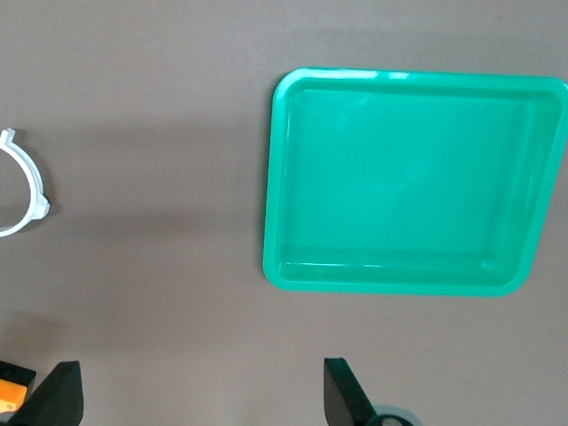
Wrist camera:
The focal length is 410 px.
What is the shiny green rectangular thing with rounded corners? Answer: It is a plastic tray.
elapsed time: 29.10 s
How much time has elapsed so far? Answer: 29.10 seconds have elapsed.
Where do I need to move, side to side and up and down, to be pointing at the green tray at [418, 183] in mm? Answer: 244 right, 61 up
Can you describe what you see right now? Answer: I see a plain grey-brown surface from above with a shallow rectangular container on it, a curved piece at the left edge, and dark gripper fingers along the bottom.
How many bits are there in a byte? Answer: Eight bits
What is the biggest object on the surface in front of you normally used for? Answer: It is normally used for holding or carrying things.
